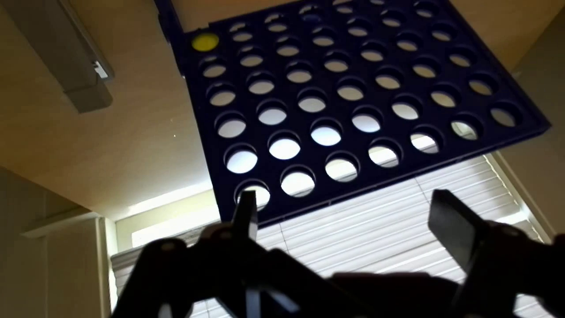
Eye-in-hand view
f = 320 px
Query: Guess how far the yellow round plastic chip at x=205, y=42 is from the lens.
(A) 0.303 m (B) 0.168 m (C) 0.547 m
Result: A
Query: Guess how far the spot at pixel x=521, y=184 is from the lens.
(A) 0.673 m (B) 1.138 m (C) 1.923 m
Result: A
Query: Guess how far the spot at pixel x=364, y=196 is from the lens.
(A) 0.482 m (B) 0.724 m
Result: B
Query: Guess how far the spot at pixel x=269, y=97 is from the lens.
(A) 0.162 m (B) 0.269 m
Result: B
Query: Guess how far the spot at pixel x=270, y=97 is from the lens.
(A) 0.434 m (B) 0.269 m
Result: B
Query: Guess how far the spot at pixel x=179, y=59 is from the lens.
(A) 0.126 m (B) 0.296 m (C) 0.193 m (D) 0.455 m
Result: B
